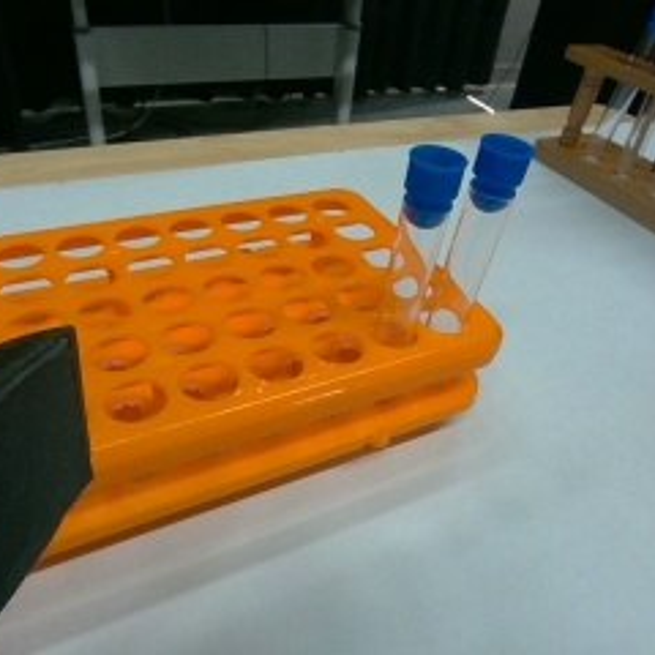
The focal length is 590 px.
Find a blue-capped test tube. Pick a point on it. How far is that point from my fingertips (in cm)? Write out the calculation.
Where the fingertips would meet: at (373, 363), depth ≈ 11.2 cm
Blue-capped test tube: at (438, 165), depth ≈ 16.1 cm
Forward = object depth − fingertip depth = 16.1 − 11.2 = 4.9 cm
Right of the fingertips ≈ 2.2 cm
Down from the fingertips ≈ -5.1 cm
Straight-line distance = √(forward² + right² + down²) = √(4.9² + 2.2² + (-5.1)²) = 7.4 cm
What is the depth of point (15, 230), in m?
0.32
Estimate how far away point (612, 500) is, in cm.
22.2
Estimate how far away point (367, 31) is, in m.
2.24
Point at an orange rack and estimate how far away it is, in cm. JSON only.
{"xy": [244, 388], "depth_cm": 18.1}
